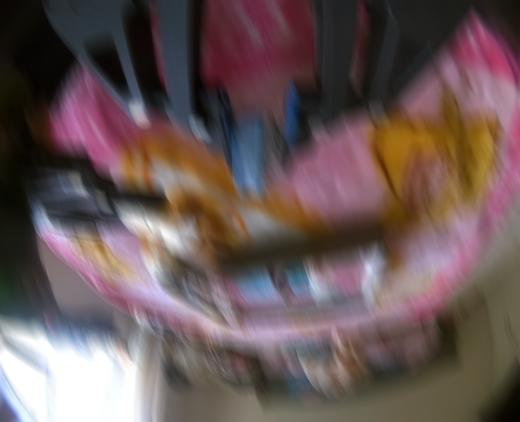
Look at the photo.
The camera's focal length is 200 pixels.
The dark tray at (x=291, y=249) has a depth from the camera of 20.7 centimetres.
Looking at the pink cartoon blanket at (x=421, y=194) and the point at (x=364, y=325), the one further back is the point at (x=364, y=325).
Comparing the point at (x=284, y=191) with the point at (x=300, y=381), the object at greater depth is the point at (x=300, y=381).
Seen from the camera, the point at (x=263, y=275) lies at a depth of 28.8 centimetres.
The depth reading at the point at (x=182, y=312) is 52.5 centimetres.
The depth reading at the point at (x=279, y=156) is 9.6 centimetres.
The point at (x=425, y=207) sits 17.0 centimetres from the camera.
